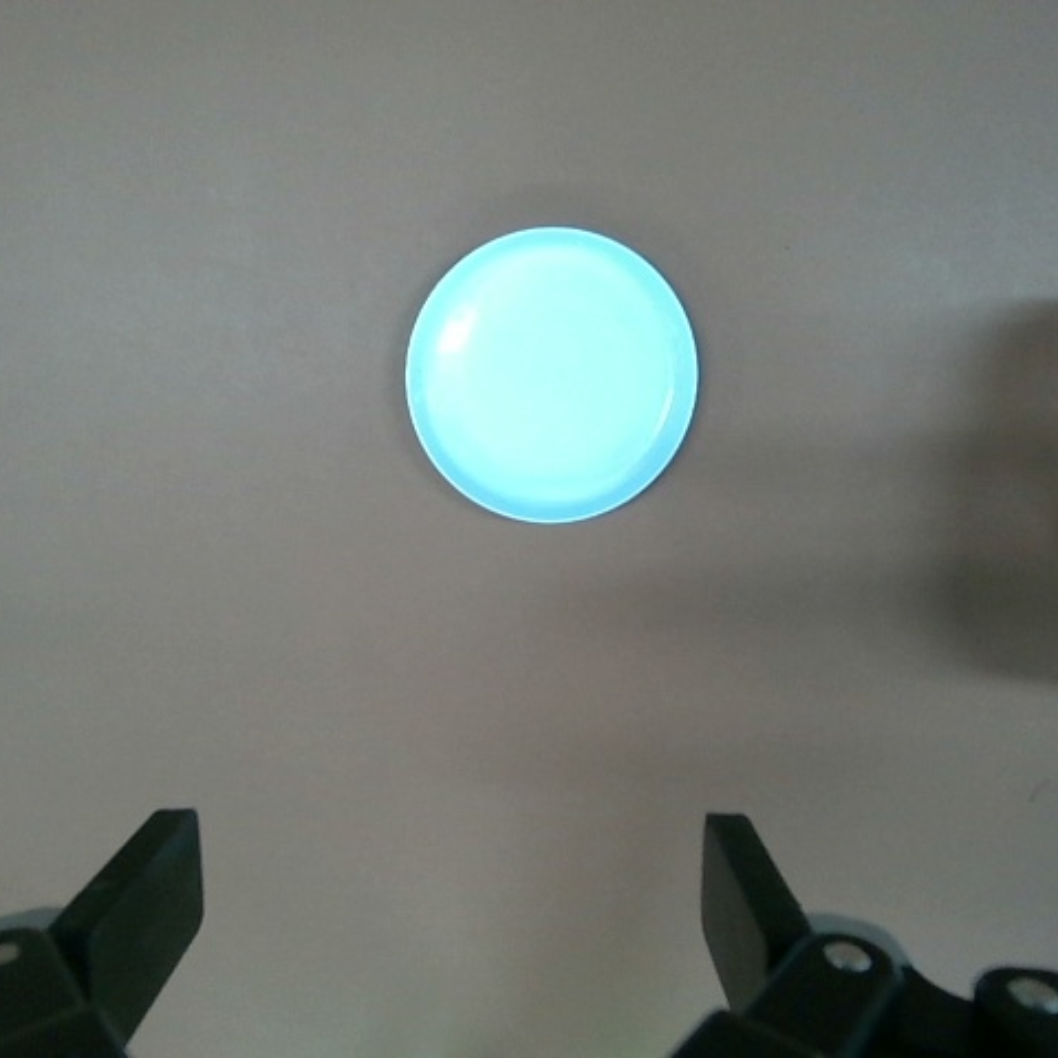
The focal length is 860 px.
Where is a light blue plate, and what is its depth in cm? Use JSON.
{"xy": [554, 364], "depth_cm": 55.8}
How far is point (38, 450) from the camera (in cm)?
58.5
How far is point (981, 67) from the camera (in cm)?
51.8
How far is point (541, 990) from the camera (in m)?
0.649
